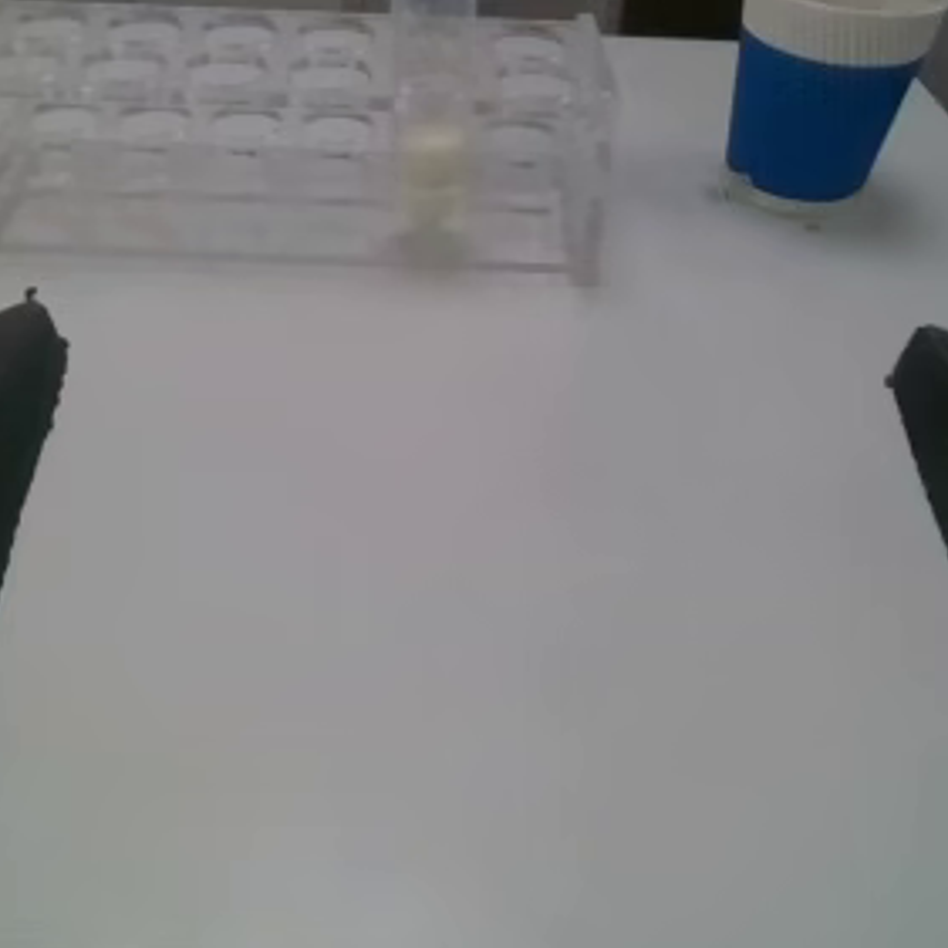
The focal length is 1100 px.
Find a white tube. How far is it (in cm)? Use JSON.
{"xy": [433, 99], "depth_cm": 38.7}
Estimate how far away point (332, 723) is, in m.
0.27
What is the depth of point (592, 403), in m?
0.36
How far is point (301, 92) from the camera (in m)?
0.40
